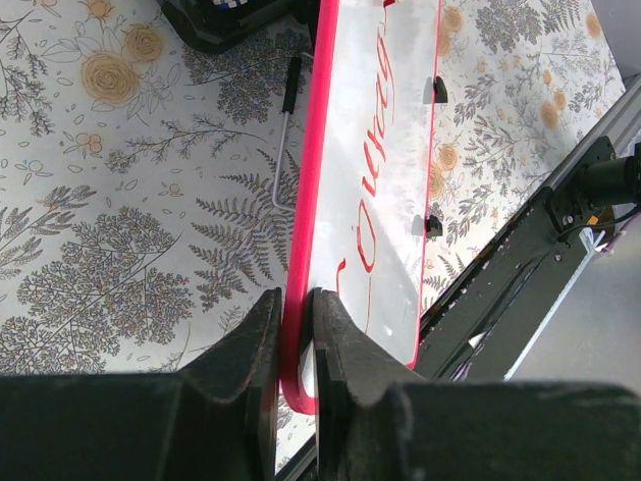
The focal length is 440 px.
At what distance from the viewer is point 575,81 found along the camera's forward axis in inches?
26.11

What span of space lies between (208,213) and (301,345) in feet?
0.807

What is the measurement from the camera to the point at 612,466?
3.1 centimetres

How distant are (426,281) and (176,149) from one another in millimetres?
285

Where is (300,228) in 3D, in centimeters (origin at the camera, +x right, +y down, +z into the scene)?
(-0.7, -0.4, 14.0)

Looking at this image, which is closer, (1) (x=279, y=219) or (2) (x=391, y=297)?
(2) (x=391, y=297)

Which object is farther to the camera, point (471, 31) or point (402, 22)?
point (471, 31)

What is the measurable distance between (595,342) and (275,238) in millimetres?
519

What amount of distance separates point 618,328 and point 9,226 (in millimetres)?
769

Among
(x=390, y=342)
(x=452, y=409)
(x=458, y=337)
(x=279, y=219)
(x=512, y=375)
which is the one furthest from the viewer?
(x=512, y=375)

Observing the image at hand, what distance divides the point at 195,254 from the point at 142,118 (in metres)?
0.111

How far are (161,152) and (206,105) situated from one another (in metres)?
0.057

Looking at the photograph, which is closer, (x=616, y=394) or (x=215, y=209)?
(x=616, y=394)

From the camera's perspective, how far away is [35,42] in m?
0.299

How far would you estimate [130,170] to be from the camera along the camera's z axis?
325 mm

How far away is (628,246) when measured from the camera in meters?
0.700

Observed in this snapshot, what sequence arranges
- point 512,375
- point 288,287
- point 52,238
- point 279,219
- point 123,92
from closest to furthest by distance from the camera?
point 288,287 → point 52,238 → point 123,92 → point 279,219 → point 512,375

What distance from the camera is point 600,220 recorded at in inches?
25.69

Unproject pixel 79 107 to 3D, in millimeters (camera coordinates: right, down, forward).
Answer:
(-174, -96, 310)

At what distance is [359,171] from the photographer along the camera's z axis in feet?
0.640

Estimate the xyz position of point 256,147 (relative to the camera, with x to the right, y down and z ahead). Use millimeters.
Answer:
(-56, -81, 381)

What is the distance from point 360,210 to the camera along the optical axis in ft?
0.645

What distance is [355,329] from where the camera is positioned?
0.104 meters
